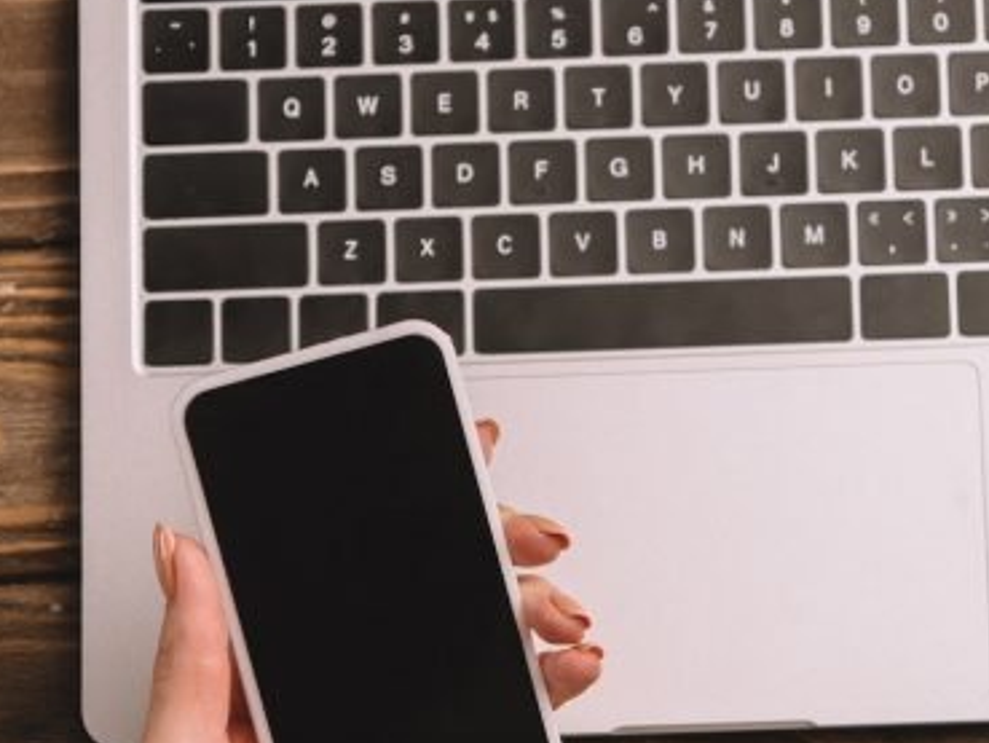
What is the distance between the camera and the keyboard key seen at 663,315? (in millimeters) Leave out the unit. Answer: 642
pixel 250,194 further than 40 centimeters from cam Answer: yes
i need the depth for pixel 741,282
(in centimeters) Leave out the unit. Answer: 64.3
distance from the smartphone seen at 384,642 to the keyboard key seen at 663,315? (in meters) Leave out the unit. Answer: 0.105
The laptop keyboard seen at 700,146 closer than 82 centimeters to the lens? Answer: yes
